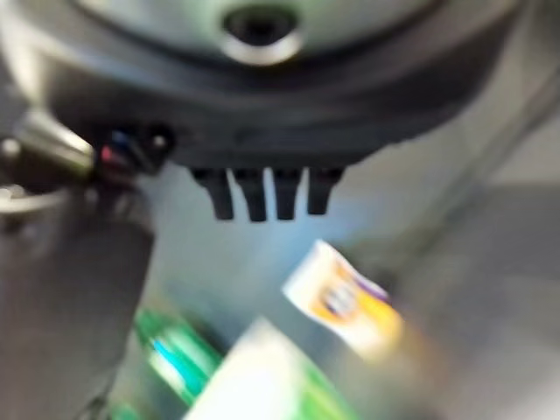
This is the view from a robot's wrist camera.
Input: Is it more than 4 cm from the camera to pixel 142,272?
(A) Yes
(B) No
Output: (A)
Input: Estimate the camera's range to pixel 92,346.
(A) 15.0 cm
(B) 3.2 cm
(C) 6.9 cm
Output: (C)
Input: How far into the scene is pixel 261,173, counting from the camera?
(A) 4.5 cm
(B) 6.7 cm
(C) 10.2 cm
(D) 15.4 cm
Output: (C)
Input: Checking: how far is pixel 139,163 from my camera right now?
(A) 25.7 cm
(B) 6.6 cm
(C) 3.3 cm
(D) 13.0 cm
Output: (B)
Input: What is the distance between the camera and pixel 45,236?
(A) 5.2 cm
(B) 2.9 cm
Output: (A)
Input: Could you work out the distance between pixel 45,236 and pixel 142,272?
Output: 2.5 cm
